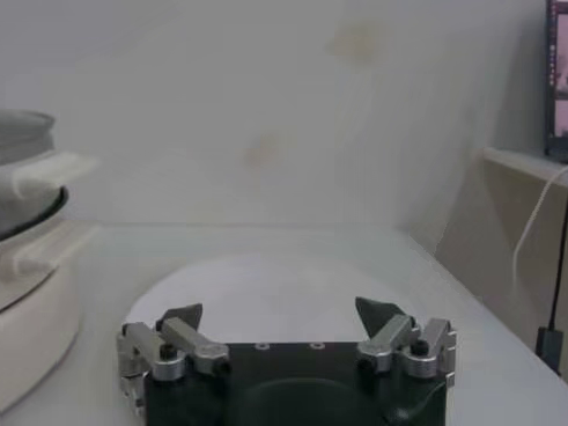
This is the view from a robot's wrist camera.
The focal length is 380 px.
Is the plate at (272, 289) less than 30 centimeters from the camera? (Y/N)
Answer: N
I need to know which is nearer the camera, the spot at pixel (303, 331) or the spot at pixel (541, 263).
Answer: The spot at pixel (303, 331)
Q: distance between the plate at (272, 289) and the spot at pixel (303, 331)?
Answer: About 8.6 centimeters
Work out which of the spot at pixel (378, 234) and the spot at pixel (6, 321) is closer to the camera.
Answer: The spot at pixel (6, 321)
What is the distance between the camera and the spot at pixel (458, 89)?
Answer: About 68.8 centimeters
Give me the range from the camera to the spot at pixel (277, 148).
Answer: About 67.2 centimeters
